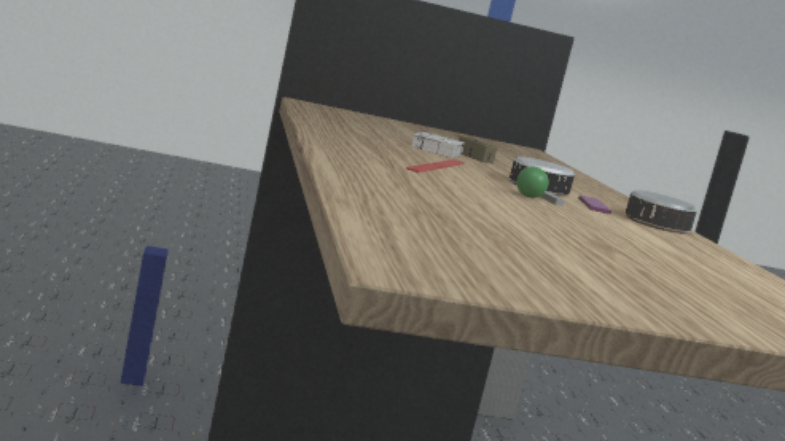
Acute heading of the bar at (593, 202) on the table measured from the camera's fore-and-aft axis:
3 deg
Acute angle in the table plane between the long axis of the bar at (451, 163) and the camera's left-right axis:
67 deg
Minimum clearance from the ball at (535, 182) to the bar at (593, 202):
6 cm
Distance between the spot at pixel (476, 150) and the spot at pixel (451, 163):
13 cm
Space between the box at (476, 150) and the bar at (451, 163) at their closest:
7 cm
